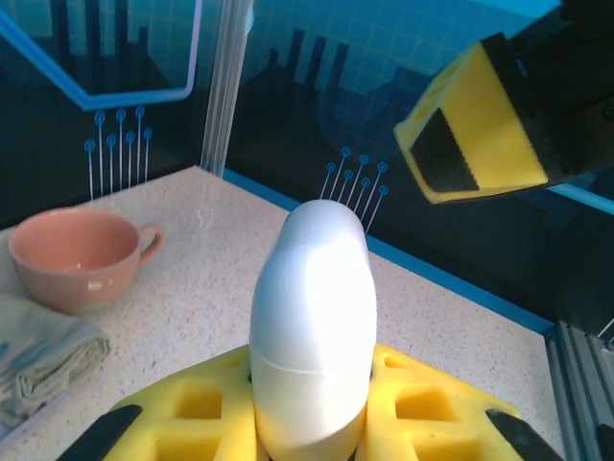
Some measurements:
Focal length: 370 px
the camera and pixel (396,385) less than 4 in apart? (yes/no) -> Yes.
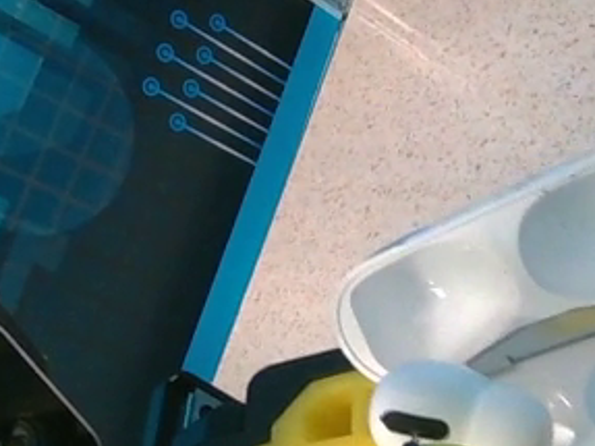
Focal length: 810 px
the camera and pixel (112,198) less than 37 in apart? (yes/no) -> Yes.
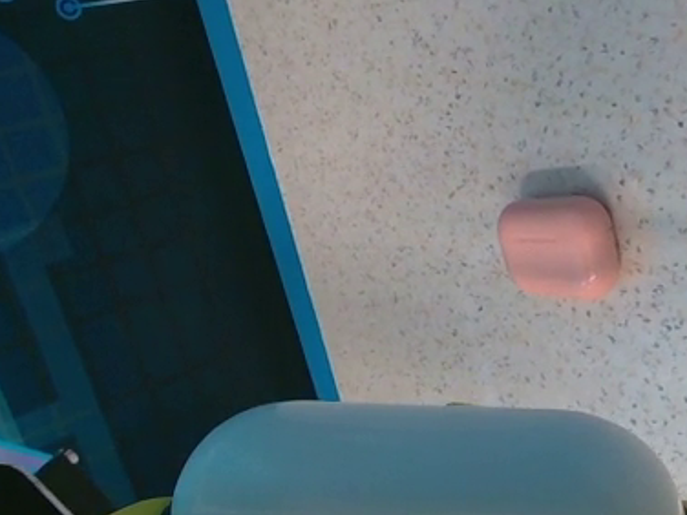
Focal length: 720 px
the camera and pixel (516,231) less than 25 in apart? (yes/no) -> Yes.
